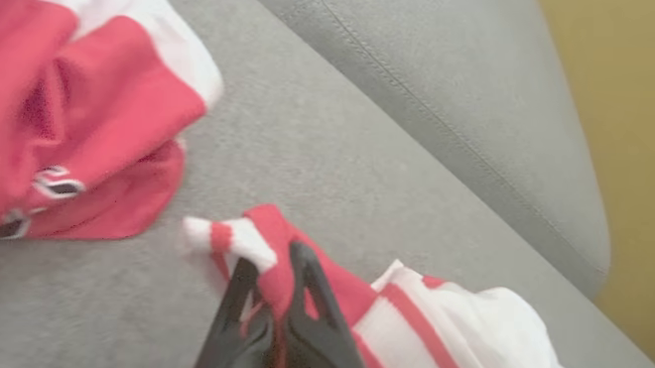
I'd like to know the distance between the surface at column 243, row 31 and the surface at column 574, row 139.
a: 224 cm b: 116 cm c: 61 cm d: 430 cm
c
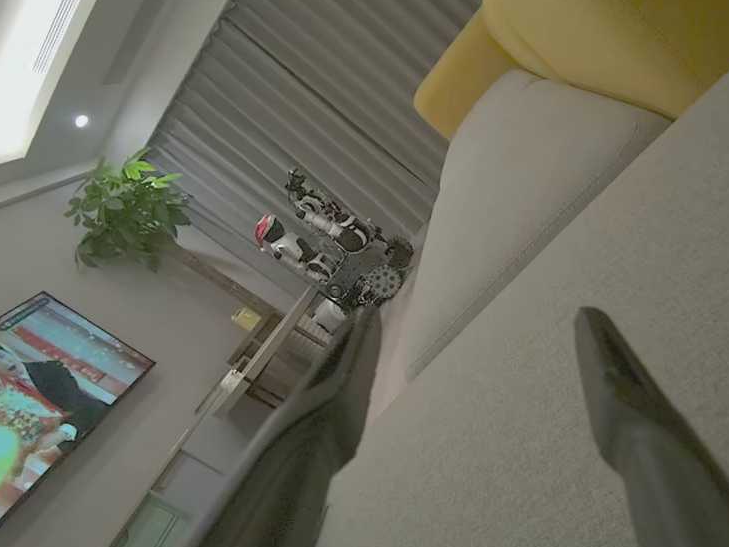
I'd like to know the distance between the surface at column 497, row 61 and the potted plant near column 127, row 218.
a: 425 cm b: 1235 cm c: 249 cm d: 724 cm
c
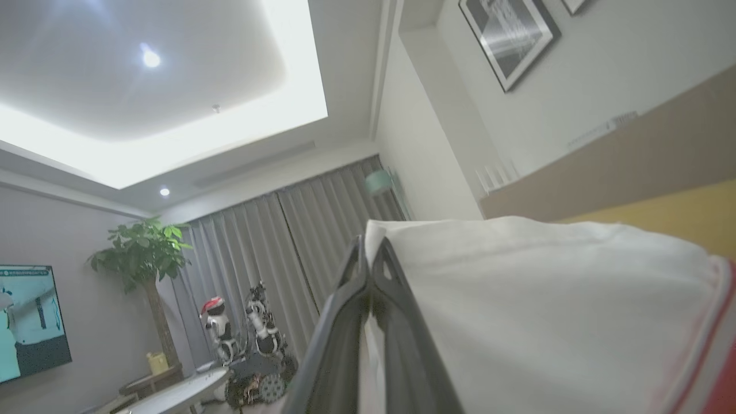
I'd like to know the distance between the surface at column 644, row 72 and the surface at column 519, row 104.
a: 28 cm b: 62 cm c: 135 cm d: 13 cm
b
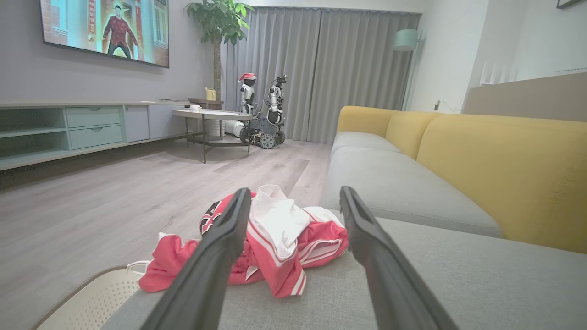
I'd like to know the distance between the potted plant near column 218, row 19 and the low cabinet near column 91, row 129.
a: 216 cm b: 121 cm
a
